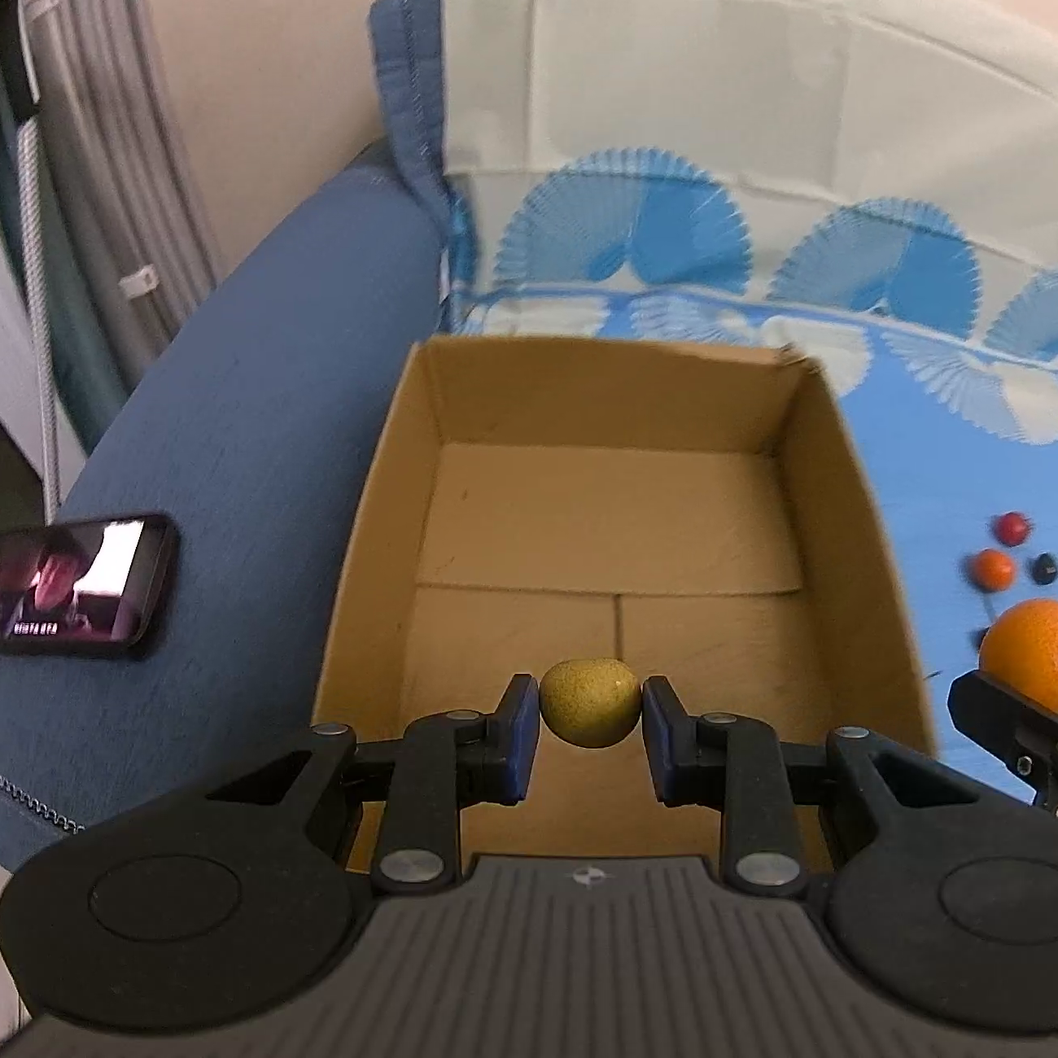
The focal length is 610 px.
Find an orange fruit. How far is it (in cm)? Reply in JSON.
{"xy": [1038, 648], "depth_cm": 13.6}
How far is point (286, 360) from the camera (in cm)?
36.3
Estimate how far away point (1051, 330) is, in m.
0.586
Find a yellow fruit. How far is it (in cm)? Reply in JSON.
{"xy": [590, 703], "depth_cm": 14.1}
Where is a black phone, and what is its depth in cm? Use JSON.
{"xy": [97, 589], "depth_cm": 22.3}
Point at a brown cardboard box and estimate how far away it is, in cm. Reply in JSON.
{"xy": [666, 509], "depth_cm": 44.4}
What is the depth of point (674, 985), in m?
0.043
